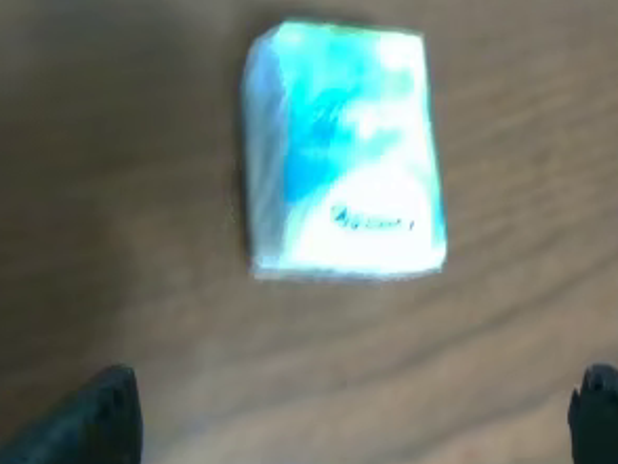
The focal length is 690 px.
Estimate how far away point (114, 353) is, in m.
0.177
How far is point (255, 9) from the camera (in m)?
0.224
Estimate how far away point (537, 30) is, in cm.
27.7
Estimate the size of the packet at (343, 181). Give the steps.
Real size: about 7.5 cm
Edge pixels: (335, 23), (348, 277)
Size in the image = sqrt((348 - 335)^2 + (277 - 23)^2) = 254 px
